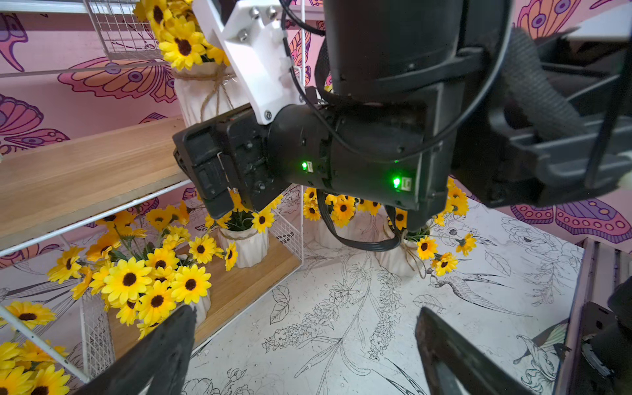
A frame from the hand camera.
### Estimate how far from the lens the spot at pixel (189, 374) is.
296 mm

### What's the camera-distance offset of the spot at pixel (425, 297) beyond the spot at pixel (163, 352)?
309 mm

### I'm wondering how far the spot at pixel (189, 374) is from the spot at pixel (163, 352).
307 mm

